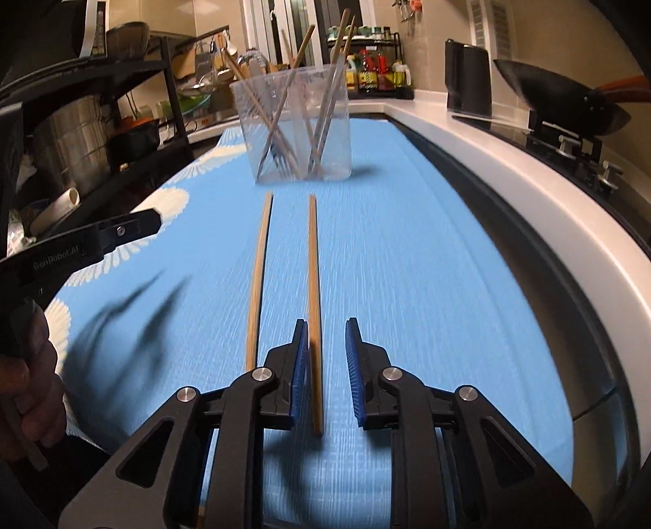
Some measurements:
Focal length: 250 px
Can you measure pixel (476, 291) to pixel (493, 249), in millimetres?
about 60 mm
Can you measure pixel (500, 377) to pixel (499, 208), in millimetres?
about 201 mm
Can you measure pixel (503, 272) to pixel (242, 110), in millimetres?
about 342 mm
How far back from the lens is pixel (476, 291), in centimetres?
about 15 cm
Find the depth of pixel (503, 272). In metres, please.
about 0.16 m
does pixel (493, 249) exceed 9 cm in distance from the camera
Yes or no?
yes
